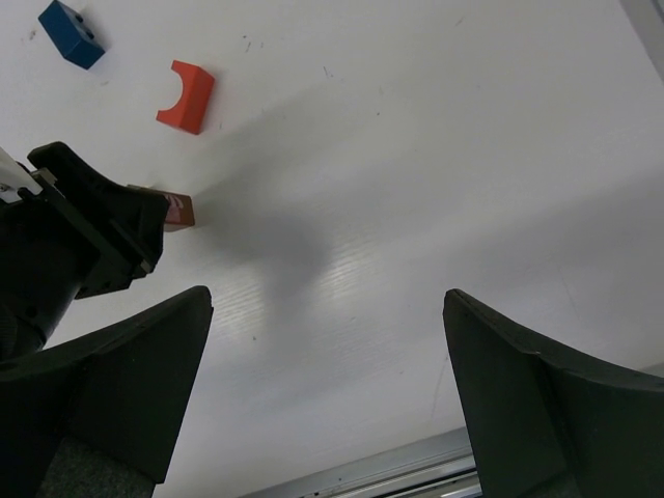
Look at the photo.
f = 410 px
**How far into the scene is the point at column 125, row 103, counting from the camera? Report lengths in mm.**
428 millimeters.

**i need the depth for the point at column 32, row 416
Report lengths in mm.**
The point at column 32, row 416 sits about 65 millimeters away.

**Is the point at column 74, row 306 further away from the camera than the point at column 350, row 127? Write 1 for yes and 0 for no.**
1

